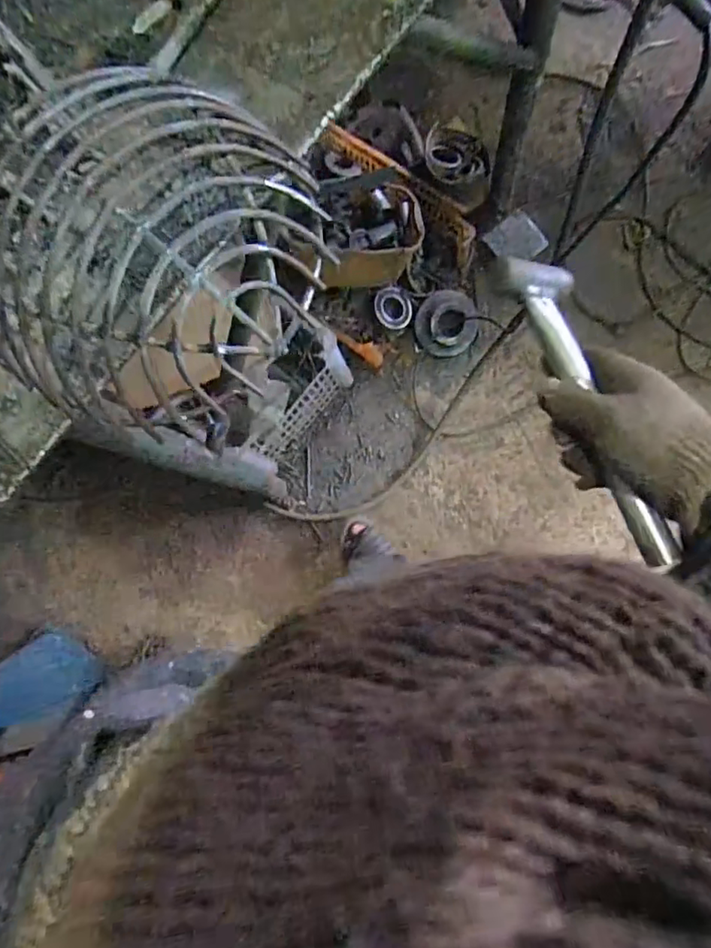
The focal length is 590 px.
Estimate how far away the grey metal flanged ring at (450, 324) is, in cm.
126.3
